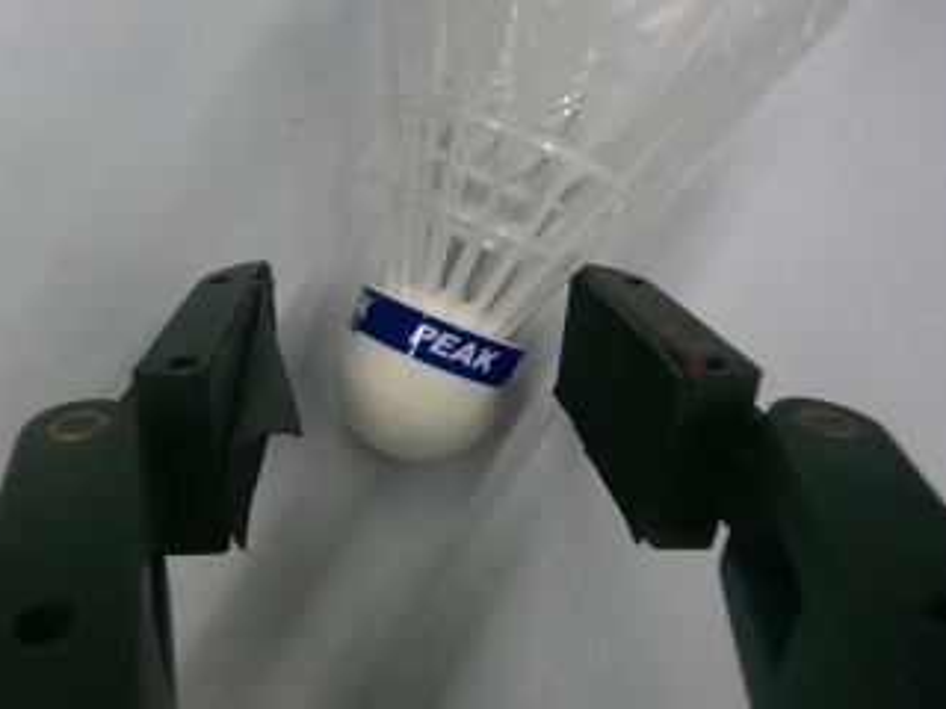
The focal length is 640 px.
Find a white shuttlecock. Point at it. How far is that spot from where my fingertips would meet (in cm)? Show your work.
Where the fingertips would meet: at (416, 327), depth ≈ 10.8 cm
White shuttlecock: at (563, 98), depth ≈ 6.8 cm
Ahead = object depth - fingertip depth = 6.8 - 10.8 = -4.0 cm
Right of the fingertips ≈ 1.4 cm
Down from the fingertips ≈ -2.3 cm
Straight-line distance = √(ahead² + right² + down²) = √((-4.0)² + 1.4² + (-2.3)²) = 4.8 cm
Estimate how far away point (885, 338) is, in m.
0.121
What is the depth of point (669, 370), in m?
0.068
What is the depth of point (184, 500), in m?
0.070
